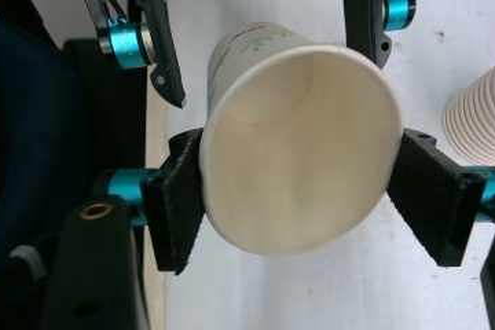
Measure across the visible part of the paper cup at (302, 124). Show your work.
True size ≈ 6.6 cm
Edge pixels: (289, 254), (311, 42)
Apparent size = √((311 − 289)² + (254 − 42)²) = 213 px
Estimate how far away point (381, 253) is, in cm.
22.1
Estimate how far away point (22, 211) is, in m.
0.23
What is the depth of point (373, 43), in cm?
12.6
